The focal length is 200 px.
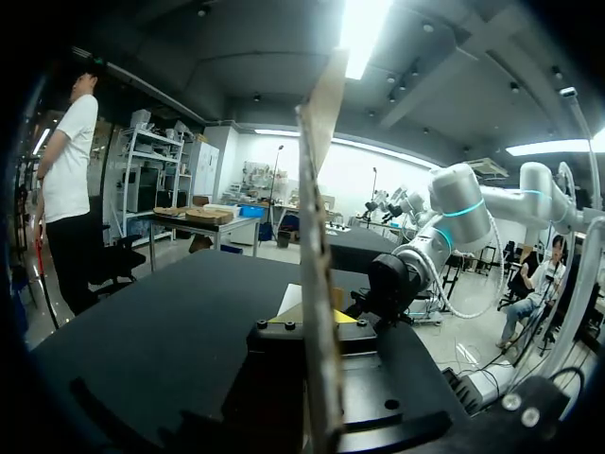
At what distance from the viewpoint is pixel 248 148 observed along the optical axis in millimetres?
4496

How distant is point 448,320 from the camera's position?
165.3 cm

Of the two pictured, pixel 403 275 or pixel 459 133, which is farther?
pixel 459 133

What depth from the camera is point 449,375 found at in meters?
0.819

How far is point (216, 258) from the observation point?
65.7 centimetres

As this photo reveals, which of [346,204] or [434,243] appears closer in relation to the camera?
[434,243]

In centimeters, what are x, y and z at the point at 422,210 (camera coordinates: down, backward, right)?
(-17.3, -129.4, 81.0)

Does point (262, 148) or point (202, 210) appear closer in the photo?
point (202, 210)

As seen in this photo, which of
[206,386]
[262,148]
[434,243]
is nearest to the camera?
[206,386]

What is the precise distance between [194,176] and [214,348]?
11.752ft

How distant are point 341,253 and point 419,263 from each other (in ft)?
2.779

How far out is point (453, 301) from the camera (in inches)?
83.50

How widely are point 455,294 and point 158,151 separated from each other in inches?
197.80

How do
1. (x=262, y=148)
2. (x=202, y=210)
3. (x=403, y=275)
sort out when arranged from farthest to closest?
(x=262, y=148) → (x=202, y=210) → (x=403, y=275)

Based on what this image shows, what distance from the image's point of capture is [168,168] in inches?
102.23

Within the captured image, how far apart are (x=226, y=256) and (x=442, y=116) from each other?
4.599 m

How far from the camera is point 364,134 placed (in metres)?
4.060

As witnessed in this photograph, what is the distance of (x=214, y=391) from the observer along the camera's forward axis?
0.178m

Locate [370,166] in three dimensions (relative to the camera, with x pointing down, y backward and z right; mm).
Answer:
(-1700, -4699, 1484)

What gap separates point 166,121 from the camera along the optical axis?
2975mm

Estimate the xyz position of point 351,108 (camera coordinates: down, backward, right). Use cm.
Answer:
(-287.6, -383.9, 90.8)

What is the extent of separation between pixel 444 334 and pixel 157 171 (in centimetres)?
400.4

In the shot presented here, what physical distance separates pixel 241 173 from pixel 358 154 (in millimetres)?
2969
